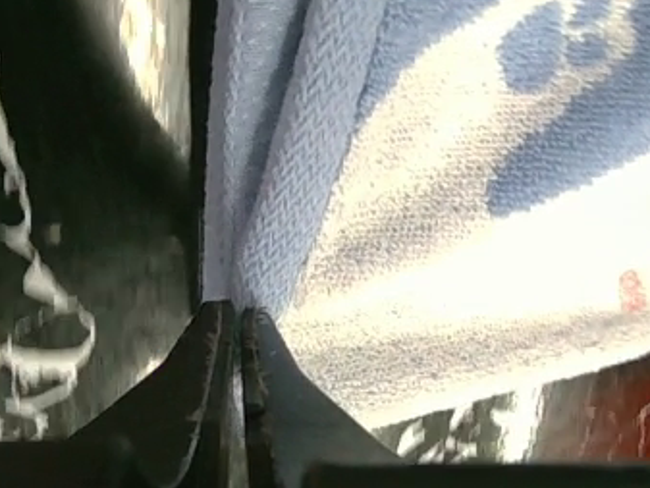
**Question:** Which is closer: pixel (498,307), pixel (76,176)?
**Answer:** That's pixel (76,176).

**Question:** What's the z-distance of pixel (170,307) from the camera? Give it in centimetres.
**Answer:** 16.9 centimetres, roughly.

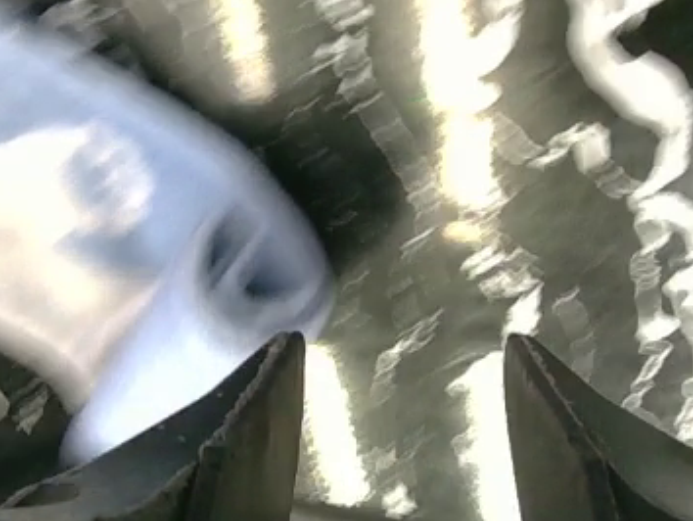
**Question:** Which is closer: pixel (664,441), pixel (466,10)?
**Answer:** That's pixel (664,441).

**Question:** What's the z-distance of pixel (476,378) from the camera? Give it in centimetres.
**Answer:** 25.5 centimetres, roughly.

